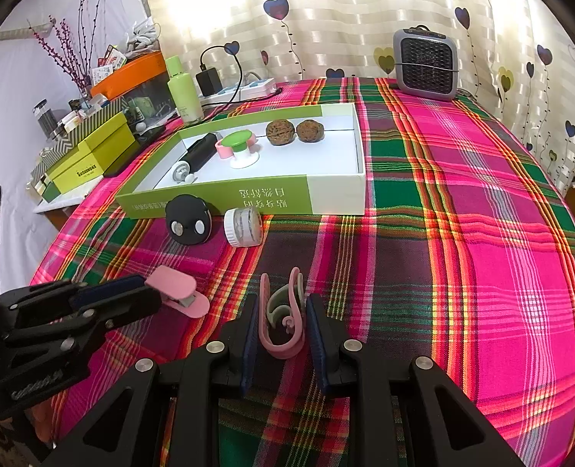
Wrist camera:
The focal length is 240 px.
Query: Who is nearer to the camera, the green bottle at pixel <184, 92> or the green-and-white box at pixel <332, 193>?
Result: Should be the green-and-white box.
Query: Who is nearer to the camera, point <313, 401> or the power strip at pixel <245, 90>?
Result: Should be point <313, 401>.
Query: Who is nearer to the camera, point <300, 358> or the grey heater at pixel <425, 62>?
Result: Should be point <300, 358>.
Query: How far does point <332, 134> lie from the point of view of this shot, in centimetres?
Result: About 25 centimetres.
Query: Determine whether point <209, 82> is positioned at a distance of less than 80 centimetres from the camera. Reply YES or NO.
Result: YES
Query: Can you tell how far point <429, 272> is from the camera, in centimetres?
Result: I'd say 12 centimetres.
